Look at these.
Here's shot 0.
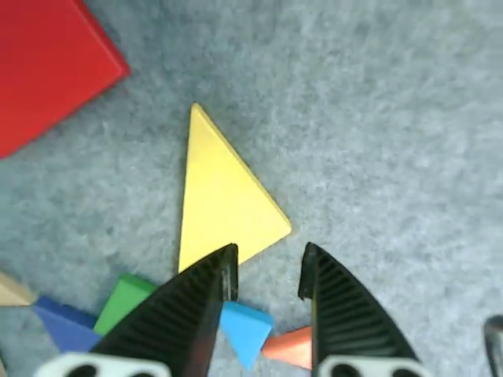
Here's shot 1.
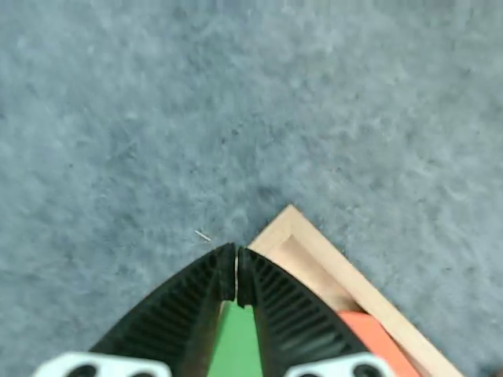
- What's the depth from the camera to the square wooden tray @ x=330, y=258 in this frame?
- 15.3 cm
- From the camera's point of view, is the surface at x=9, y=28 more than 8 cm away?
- yes
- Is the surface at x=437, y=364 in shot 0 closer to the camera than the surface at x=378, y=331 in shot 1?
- no
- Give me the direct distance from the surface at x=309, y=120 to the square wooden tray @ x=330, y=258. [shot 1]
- 6.5 cm
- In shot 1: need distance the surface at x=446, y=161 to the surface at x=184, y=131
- 12.8 cm
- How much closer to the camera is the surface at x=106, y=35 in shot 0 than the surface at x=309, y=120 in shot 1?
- 3.2 cm
